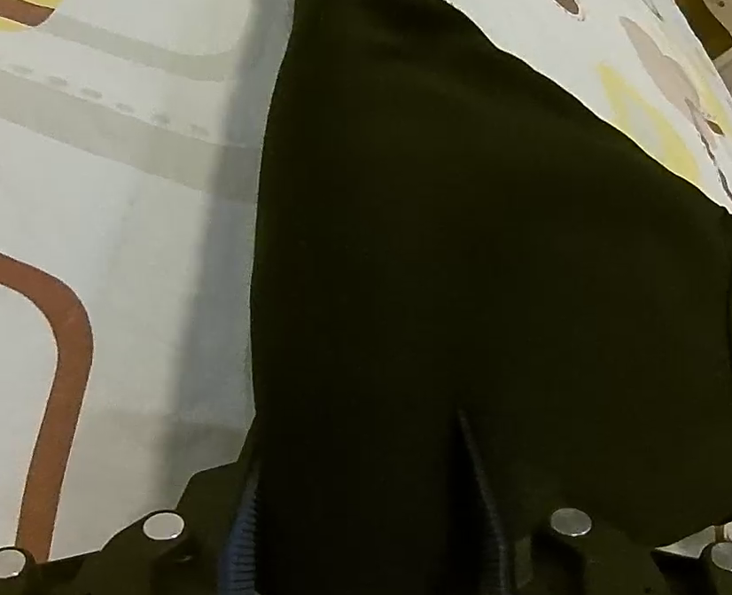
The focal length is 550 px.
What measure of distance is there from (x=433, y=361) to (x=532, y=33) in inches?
13.68

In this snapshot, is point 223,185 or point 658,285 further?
point 658,285

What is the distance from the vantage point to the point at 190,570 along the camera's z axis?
7.0 centimetres

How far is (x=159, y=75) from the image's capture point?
164 mm

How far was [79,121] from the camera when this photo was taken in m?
0.141

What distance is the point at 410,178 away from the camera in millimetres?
137

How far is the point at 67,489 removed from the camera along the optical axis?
0.340 feet

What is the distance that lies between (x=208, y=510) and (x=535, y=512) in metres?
0.054

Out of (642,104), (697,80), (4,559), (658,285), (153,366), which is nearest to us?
(4,559)

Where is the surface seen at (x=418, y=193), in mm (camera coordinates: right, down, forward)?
(13, -26, 136)

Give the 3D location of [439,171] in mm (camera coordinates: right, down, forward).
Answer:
(20, -34, 143)

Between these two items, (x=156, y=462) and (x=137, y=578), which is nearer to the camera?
(x=137, y=578)

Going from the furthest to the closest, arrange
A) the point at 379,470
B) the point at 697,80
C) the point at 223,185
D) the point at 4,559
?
1. the point at 697,80
2. the point at 223,185
3. the point at 379,470
4. the point at 4,559

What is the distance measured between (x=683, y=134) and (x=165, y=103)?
1.880 feet

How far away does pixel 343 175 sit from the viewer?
0.421 ft

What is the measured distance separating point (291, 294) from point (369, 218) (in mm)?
27

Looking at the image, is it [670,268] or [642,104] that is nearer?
[670,268]

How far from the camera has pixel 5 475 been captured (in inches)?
3.80

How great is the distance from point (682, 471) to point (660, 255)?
0.088 metres

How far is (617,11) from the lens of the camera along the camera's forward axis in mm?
613

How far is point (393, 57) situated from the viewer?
0.513 feet

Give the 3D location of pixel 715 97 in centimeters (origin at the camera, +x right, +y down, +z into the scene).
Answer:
(66.1, -37.2, 82.0)
